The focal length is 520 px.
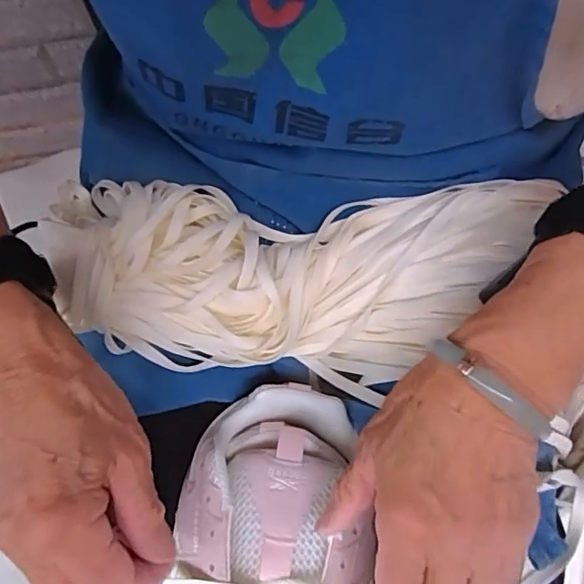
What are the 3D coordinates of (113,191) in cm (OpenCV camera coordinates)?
(-11.9, -6.7, 34.7)

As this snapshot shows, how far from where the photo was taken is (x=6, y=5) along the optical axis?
59.7 cm

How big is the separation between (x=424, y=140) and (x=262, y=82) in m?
0.095

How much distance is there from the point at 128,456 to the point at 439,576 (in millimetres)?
147

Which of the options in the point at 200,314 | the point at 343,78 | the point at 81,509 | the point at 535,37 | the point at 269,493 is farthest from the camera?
the point at 200,314

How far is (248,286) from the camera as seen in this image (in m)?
0.322

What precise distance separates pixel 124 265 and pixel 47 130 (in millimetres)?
584

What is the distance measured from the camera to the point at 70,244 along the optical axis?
32.5 cm

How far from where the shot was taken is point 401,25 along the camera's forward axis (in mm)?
233

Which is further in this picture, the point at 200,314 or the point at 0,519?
the point at 200,314

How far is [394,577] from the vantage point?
23.0cm

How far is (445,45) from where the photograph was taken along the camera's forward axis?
23.5 cm

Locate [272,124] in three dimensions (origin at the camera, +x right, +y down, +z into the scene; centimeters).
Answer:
(-1.1, -9.4, 29.0)

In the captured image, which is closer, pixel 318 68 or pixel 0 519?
pixel 0 519

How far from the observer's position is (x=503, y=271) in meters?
0.319

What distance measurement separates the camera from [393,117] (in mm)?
270

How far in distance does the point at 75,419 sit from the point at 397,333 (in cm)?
19.2

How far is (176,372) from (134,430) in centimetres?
10.0

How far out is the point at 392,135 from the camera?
0.929 feet

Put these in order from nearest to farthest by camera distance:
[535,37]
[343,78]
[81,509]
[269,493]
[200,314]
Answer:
[81,509] < [535,37] < [343,78] < [269,493] < [200,314]

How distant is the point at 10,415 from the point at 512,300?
0.224 m

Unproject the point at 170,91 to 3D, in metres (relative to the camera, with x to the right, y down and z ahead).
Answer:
(-0.067, -0.111, 0.290)
